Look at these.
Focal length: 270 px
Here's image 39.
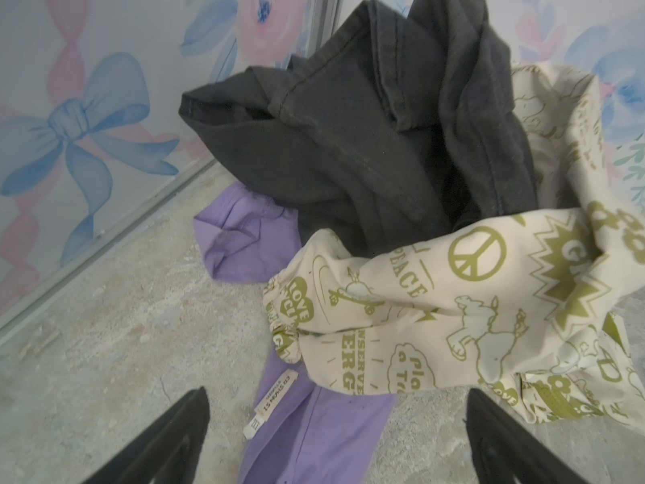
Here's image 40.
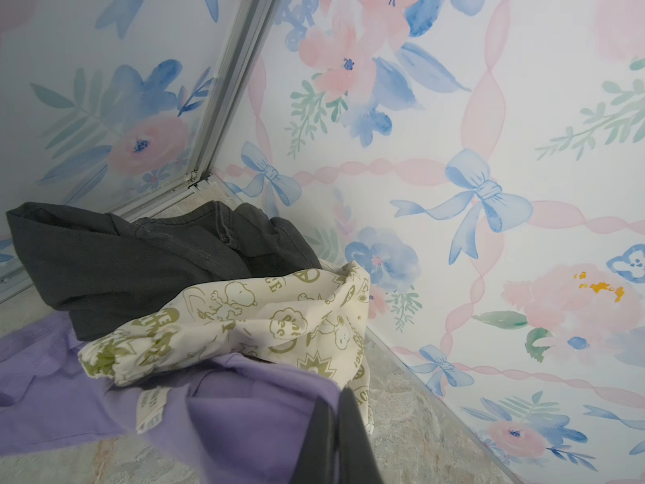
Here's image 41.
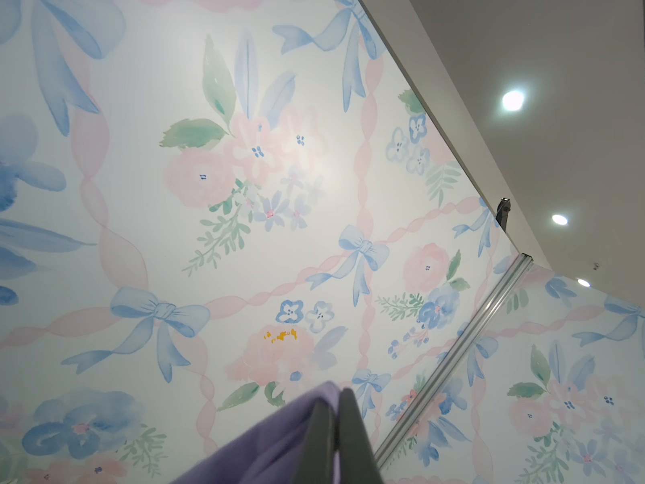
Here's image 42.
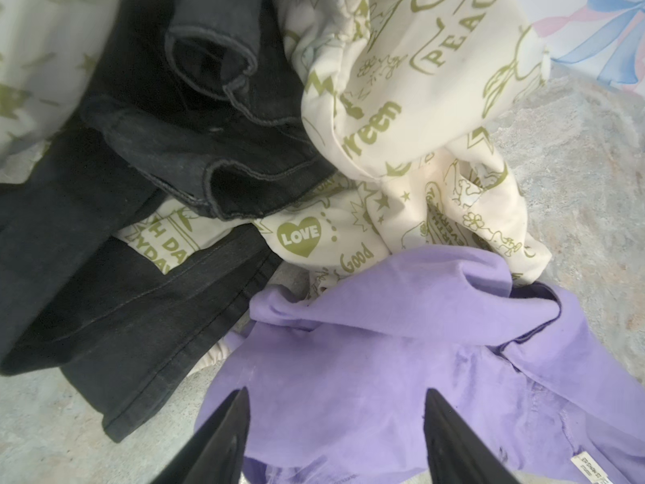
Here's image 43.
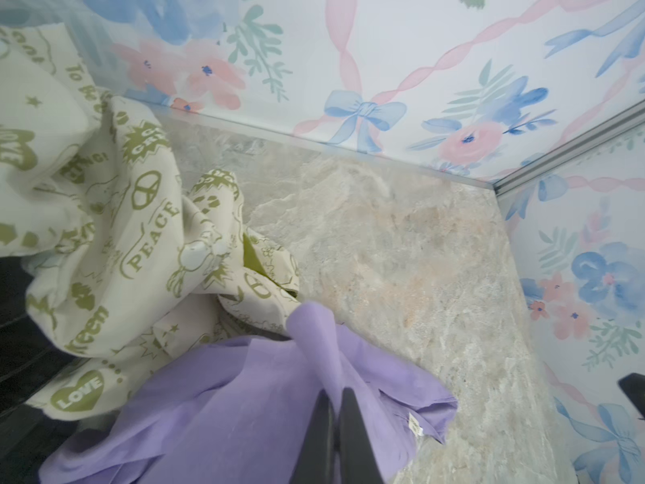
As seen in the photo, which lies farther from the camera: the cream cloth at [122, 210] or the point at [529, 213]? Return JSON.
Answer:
{"answer": "point at [529, 213]"}
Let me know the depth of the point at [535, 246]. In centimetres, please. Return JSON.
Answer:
{"answer_cm": 66.4}
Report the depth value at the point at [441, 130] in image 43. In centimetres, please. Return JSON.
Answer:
{"answer_cm": 51.7}
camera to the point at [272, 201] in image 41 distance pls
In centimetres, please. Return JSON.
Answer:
{"answer_cm": 48.1}
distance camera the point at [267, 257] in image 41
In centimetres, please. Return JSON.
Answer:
{"answer_cm": 51.0}
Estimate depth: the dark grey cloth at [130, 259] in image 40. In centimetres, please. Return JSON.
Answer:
{"answer_cm": 30.9}
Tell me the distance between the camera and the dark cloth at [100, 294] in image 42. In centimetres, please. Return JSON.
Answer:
{"answer_cm": 17.5}
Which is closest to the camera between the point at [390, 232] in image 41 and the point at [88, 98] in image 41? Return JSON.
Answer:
{"answer": "point at [88, 98] in image 41"}
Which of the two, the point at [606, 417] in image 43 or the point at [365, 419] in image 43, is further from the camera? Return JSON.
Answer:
{"answer": "point at [606, 417] in image 43"}
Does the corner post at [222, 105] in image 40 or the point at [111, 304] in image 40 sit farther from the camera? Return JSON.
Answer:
{"answer": "corner post at [222, 105] in image 40"}
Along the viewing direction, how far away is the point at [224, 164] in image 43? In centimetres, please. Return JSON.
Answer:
{"answer_cm": 39.3}
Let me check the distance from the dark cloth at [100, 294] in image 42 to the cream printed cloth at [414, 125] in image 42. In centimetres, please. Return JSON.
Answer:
{"answer_cm": 20.3}
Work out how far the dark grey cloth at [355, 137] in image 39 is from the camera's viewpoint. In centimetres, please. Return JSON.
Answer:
{"answer_cm": 20.6}
